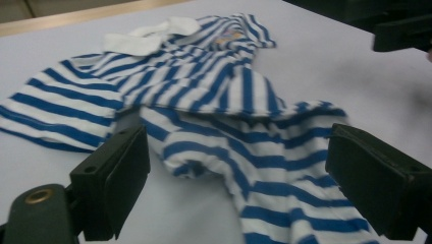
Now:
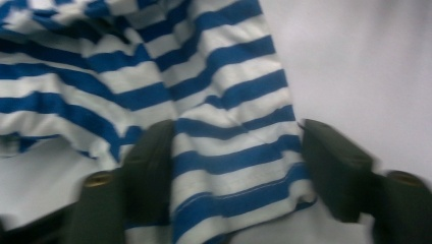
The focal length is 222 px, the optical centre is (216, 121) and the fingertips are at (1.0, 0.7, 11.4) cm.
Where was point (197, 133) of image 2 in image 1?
[301, 198]
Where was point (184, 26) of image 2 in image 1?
[296, 129]
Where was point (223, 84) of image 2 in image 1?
[322, 171]
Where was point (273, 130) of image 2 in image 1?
[346, 211]
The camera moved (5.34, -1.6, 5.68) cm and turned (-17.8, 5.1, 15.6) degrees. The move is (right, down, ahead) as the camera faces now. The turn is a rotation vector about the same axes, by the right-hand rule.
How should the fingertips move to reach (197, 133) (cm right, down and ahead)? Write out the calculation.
Match in image 1: (301, 198)
Lens distortion: small
Corrected for the turn = (301, 198) rotated by (17.8, -5.1, -15.6) degrees = (283, 105)
Shift in x = 283 - 197 = 86 px
Pixels from centre = 283 - 216 = 67 px
Depth = (focal length · move right - pixels from centre · move ahead) / shift = (222 · 5.34 - 67 · 5.68) / 86 = (1185.48 - 380.56) / 86 = 804.92 / 86 = 9.4 cm
Right of the camera = (x - centre x) · depth / focal length = (197 - 216) · 9.4 / 222 = -0.8 cm
Down from the camera = (y - centre y) · depth / focal length = (133 - 121) · 9.4 / 222 = 0.5 cm
From the fingertips = (right, down, depth) - fingertips = (-0.8, 0.5, 9.4) - (1.0, 0.7, 11.4) = (-1.8, -0.2, -2.0) cm
Is that point where the fingertips would close? yes
